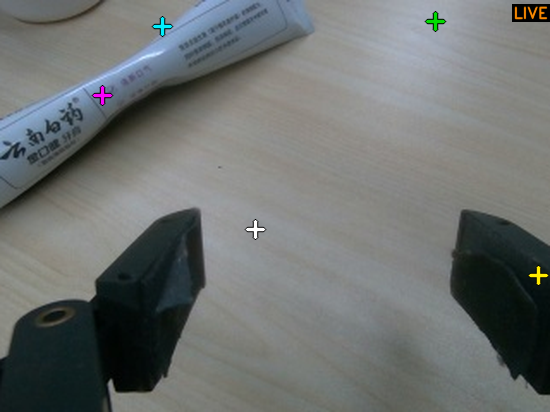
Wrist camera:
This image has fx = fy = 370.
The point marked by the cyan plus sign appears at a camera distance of 22.3cm.
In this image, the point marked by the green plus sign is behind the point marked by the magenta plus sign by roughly 5.9cm.
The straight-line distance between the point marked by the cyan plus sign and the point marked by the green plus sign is 16.1cm.
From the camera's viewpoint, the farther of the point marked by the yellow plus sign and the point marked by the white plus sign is the point marked by the white plus sign.
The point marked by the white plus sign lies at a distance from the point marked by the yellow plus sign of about 10.3cm.
